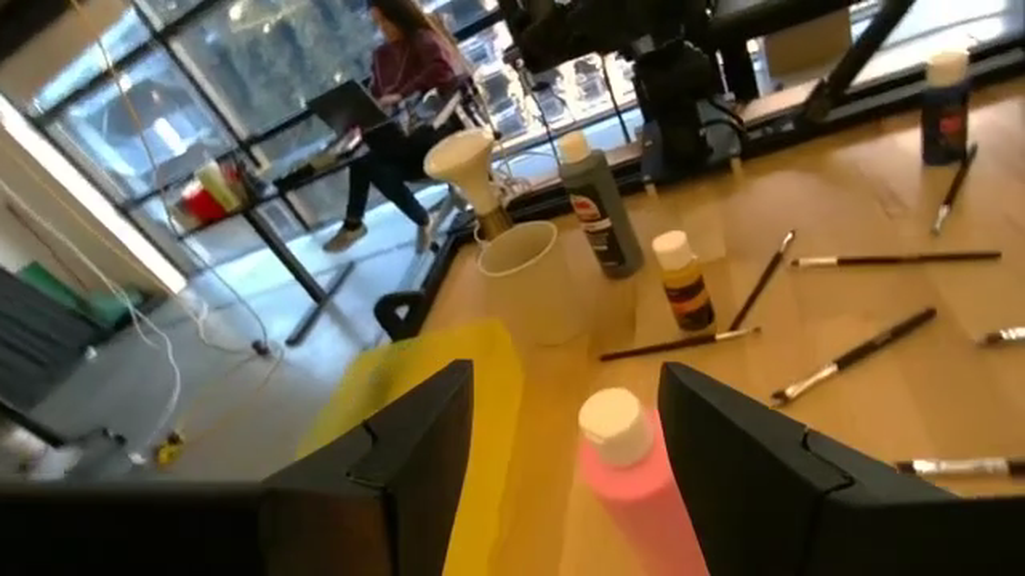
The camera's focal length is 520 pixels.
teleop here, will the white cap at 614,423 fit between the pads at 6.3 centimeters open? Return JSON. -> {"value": true}
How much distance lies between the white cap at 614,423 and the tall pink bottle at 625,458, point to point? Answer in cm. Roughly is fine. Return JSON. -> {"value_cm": 2}
